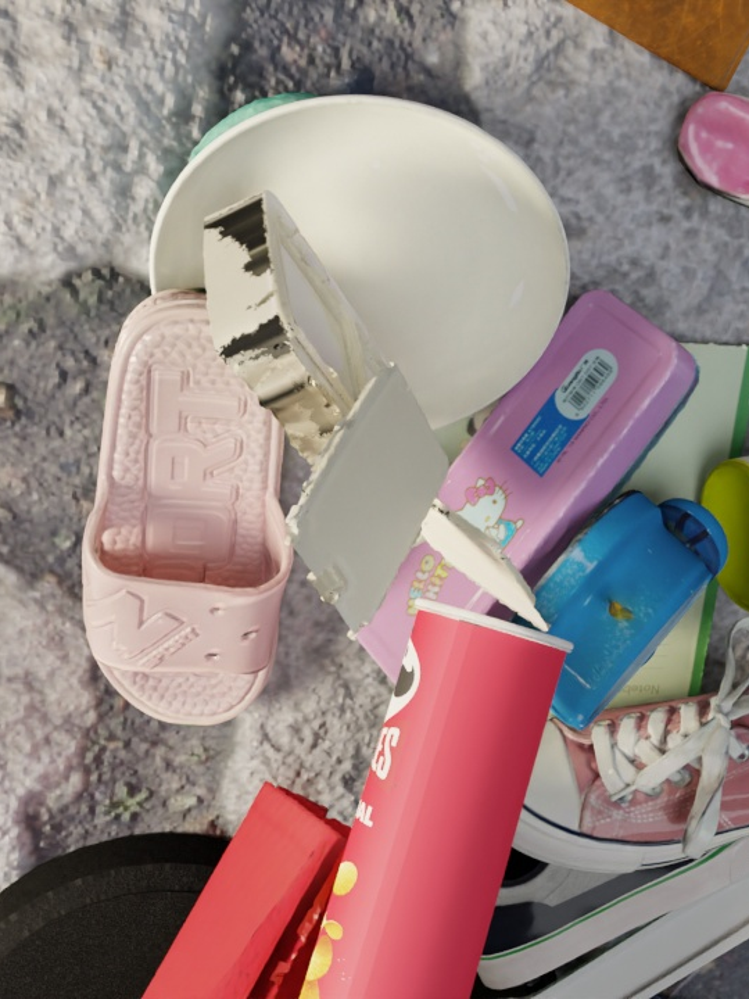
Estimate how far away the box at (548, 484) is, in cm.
63.2
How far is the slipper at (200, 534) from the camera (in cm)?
58.6
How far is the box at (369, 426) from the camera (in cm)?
49.6
